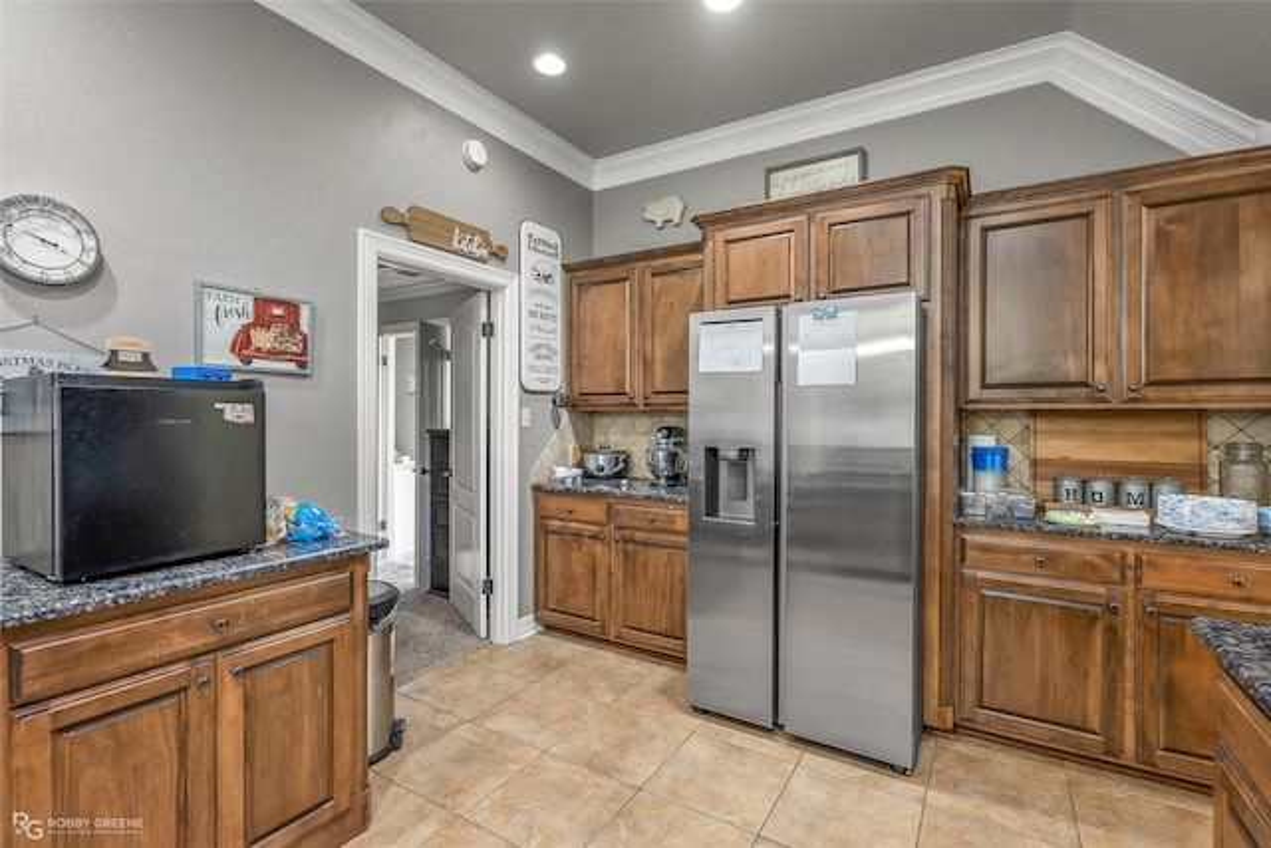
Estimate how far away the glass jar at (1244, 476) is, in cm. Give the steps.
Edges: (1244, 440), (1244, 500)
Real size: about 23.0 cm
Size in the image = 500 - 440 = 60 px
Focal length: about 600 px
Distance from the camera = focal length * real size / size in the image = 600 * 23.0 / 60 = 230.0 cm
